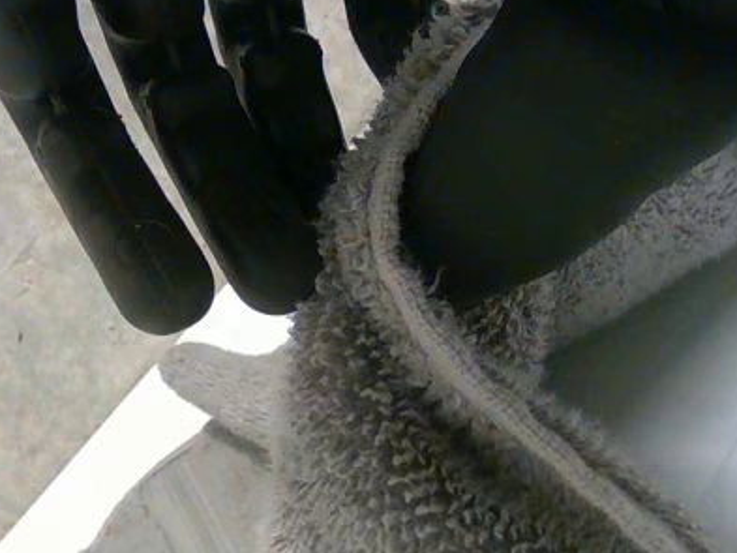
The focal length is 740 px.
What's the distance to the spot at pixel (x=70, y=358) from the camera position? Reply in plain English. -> 61.7 centimetres.
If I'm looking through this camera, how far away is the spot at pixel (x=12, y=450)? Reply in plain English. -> About 59.8 centimetres from the camera.
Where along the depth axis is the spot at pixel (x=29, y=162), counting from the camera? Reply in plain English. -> Its depth is about 60.0 centimetres.
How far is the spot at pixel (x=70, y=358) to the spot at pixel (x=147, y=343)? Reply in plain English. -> Around 6.5 centimetres, point to point.
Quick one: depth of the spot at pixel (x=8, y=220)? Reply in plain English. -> Around 59.4 centimetres.
